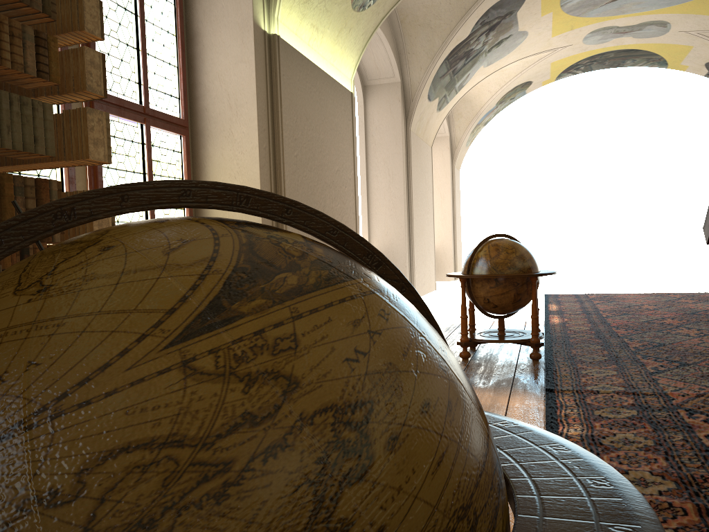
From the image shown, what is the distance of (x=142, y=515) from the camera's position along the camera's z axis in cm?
51

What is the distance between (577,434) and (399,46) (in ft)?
39.2

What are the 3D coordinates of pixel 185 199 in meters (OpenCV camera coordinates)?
(-0.25, -0.12, 0.89)

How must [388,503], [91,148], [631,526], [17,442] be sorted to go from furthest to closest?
[91,148] → [631,526] → [388,503] → [17,442]

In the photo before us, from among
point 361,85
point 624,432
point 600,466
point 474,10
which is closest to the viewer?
point 600,466

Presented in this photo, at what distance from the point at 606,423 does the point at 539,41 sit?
15.8m

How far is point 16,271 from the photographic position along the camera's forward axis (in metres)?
0.73

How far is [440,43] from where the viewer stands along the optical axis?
14.0 meters

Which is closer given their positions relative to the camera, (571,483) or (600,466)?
(571,483)

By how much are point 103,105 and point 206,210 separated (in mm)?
1885

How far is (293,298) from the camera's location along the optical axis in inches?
26.8

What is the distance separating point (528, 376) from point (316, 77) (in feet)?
17.3

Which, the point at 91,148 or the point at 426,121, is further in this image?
the point at 426,121

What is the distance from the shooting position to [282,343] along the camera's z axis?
626 millimetres

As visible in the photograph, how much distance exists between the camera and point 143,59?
647 centimetres

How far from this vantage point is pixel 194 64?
7386 millimetres

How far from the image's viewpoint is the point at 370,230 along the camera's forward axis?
15019mm

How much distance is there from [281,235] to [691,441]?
13.0 feet

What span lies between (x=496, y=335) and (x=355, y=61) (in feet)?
18.4

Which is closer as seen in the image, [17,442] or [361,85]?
[17,442]

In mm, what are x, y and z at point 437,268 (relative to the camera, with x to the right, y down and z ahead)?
(3057, -361, 22493)

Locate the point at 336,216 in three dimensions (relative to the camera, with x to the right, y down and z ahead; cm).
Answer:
(-29, -96, 956)

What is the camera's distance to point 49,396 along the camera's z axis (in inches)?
22.0
